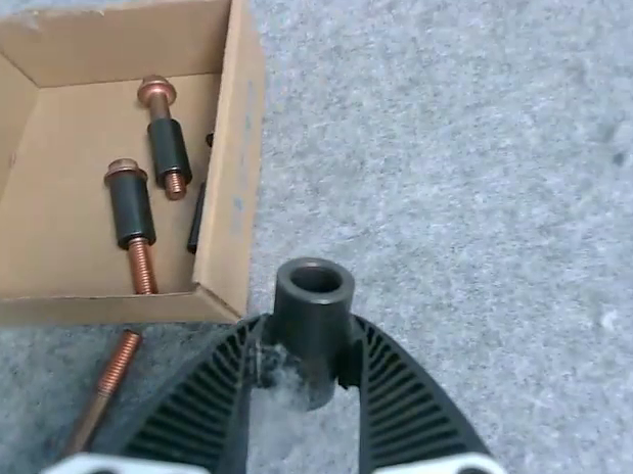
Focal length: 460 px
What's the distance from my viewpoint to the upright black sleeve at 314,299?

approx. 4.2 in

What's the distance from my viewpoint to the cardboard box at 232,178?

approx. 7.8 in

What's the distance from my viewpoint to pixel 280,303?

approx. 4.4 in

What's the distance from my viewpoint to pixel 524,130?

approx. 9.2 in

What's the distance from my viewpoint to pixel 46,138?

approx. 10.8 in

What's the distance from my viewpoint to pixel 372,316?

approx. 8.1 in

